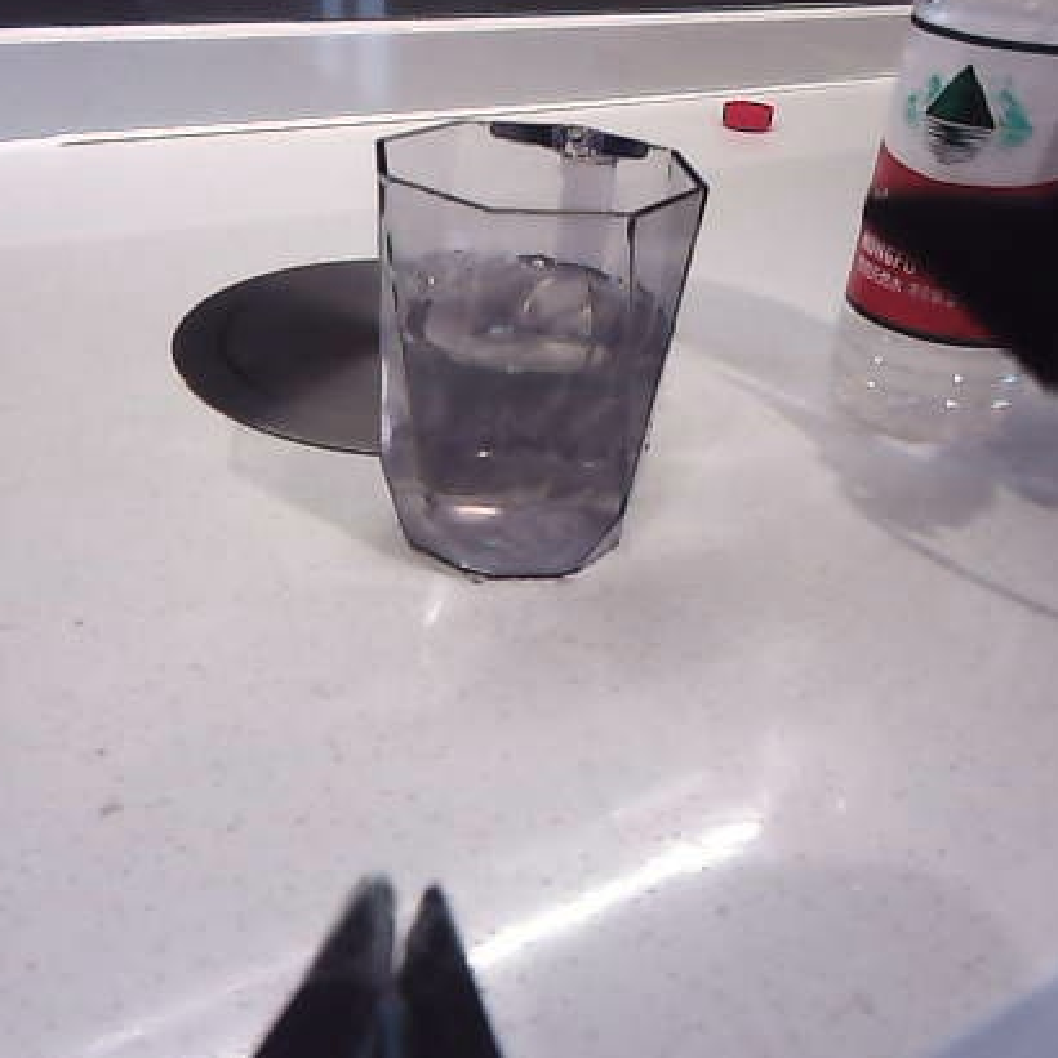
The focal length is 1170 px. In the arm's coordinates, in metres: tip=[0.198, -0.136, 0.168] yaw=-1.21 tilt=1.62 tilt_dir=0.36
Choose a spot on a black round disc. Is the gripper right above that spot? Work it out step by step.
Black round disc: at (279, 352)
Where the gripper would land: below the picture
Gap right in the picture ≈ -0.074 m
Gap up in the picture ≈ 0.319 m
Picture right, in the arm's axes = (cos(yaw), sin(yaw)) = (cos(-1.21), sin(-1.21)) = (0.353, -0.936)
Picture up, in the arm's axes = (-sin(yaw), cos(yaw)) = (0.936, 0.353)
Move = gap right × picture right + gap up × picture up = -0.074 × (0.353, -0.936) + 0.319 × (0.936, 0.353) = (0.272, 0.182) m
Target = tip + move = (0.198, -0.136) + (0.272, 0.182) = (0.470, 0.046) m
Length of the move = √(0.272² + 0.182²) = 0.327 m
Lined up (within 0.02 m)? 0.327 ≥ 0.02, so no
